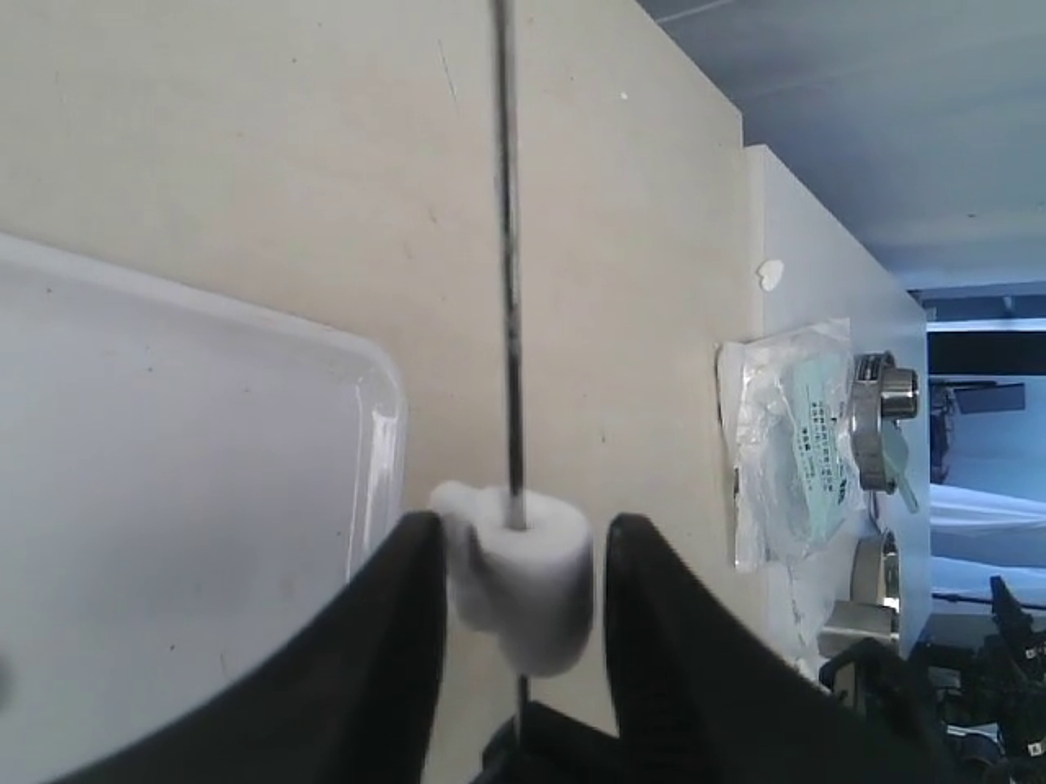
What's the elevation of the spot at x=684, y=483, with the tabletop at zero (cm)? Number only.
0.0

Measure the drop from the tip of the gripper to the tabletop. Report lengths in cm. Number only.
16.9

